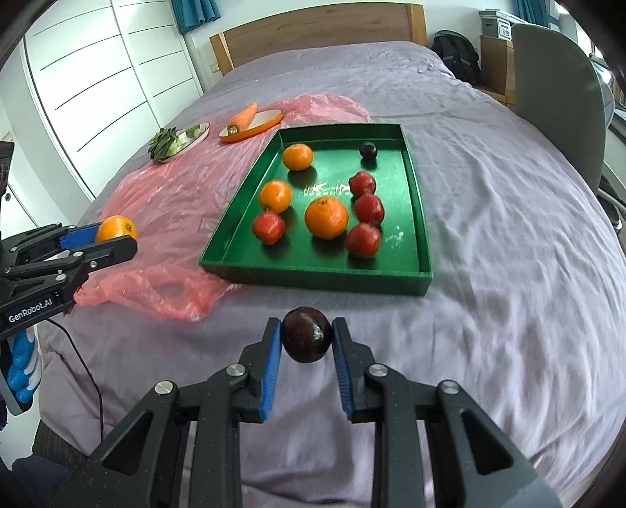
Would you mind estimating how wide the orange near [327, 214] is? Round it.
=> 4 cm
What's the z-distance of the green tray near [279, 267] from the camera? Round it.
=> 21 cm
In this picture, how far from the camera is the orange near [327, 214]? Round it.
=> 23 cm
